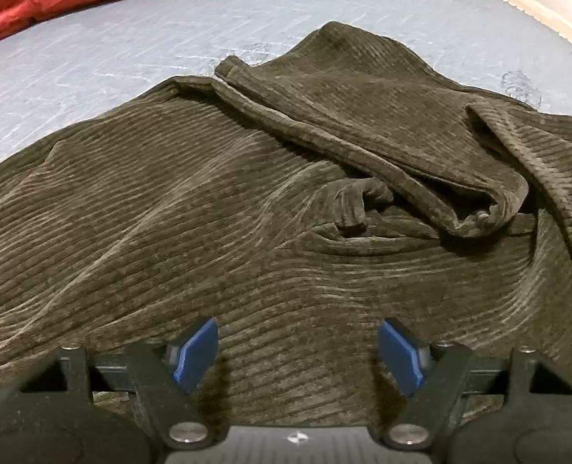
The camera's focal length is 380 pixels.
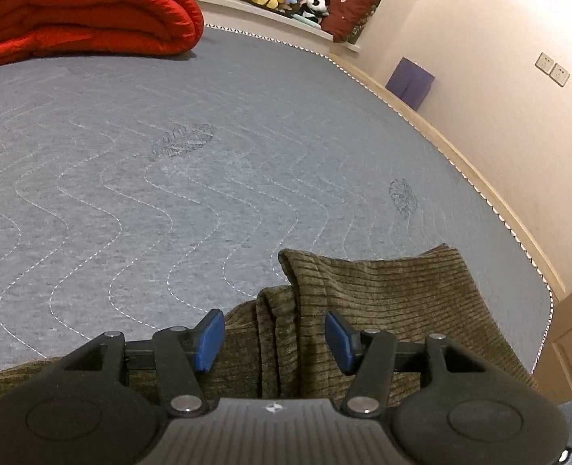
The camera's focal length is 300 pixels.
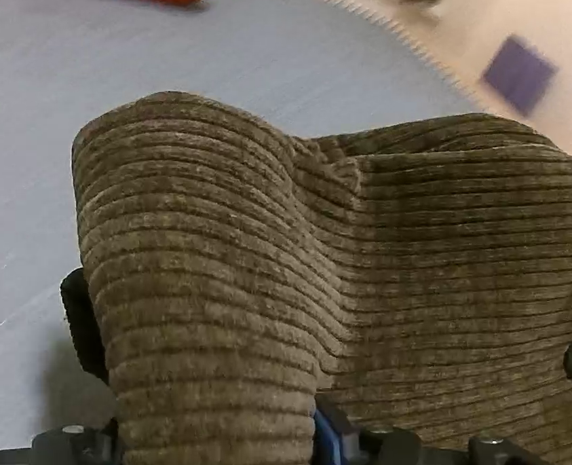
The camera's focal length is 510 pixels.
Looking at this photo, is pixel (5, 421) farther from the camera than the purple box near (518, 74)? No
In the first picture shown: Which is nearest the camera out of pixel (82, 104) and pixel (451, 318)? Pixel (451, 318)
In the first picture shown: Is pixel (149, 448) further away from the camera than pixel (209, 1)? No
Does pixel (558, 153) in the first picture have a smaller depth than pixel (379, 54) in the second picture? Yes
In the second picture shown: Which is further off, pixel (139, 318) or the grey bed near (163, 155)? The grey bed near (163, 155)
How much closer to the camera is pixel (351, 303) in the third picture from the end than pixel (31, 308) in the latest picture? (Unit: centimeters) 4.7cm
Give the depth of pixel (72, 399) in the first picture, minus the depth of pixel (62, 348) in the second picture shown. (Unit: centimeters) -8.8cm
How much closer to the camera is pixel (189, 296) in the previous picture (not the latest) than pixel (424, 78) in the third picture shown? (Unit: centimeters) 94.4cm
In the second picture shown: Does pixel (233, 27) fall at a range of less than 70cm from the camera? No
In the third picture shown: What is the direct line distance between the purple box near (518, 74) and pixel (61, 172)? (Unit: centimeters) ~148.4cm
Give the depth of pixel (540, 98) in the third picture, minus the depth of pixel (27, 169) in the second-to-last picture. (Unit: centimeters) 128.5cm
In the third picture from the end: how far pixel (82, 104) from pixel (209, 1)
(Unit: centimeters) ~34.4cm
